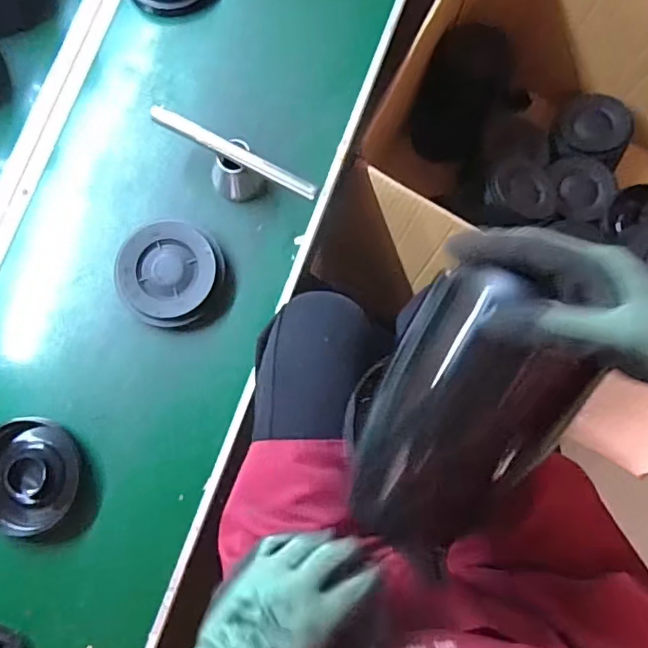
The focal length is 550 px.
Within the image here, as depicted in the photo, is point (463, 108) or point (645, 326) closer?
point (645, 326)

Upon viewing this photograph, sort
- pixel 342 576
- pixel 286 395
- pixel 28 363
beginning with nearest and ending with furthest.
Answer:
pixel 342 576 → pixel 286 395 → pixel 28 363

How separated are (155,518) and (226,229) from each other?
0.333m

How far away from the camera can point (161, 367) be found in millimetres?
592

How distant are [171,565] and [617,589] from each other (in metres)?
0.424

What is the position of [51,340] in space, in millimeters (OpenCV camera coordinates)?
(-314, 20, 595)

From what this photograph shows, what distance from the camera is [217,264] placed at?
23.72 inches

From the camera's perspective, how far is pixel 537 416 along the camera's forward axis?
37.4 cm

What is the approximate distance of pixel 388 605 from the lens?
40.5 centimetres

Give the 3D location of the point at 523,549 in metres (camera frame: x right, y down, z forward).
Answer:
(0.164, 0.191, 0.474)

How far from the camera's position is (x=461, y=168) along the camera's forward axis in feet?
3.335

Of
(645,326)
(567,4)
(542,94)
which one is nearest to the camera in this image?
(645,326)

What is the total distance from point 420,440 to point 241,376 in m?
0.263

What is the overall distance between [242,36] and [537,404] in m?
0.564

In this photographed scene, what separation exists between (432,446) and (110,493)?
1.225 ft

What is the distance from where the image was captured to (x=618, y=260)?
0.325 m

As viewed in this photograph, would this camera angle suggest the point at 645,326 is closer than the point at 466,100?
Yes

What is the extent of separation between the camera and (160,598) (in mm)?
563

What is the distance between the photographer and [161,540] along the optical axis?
1.873 ft

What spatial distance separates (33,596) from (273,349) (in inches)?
14.82

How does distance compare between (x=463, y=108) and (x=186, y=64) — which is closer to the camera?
(x=186, y=64)

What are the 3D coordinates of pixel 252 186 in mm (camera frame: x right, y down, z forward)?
(-87, -157, 625)

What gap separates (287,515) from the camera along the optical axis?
0.508 meters
